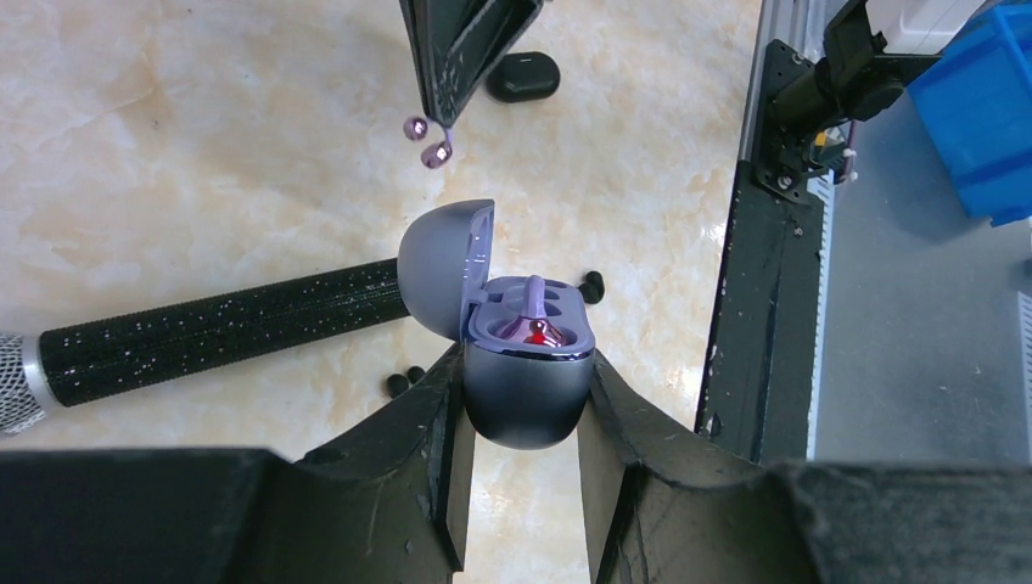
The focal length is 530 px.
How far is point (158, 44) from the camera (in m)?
0.33
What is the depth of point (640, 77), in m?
0.50
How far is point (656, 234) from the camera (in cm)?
46.5
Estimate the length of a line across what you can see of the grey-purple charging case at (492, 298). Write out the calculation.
True size ≈ 5.5 cm
Edges: (441, 207), (569, 433)
Apparent size = √((569 - 441)² + (433 - 207)²) = 260 px
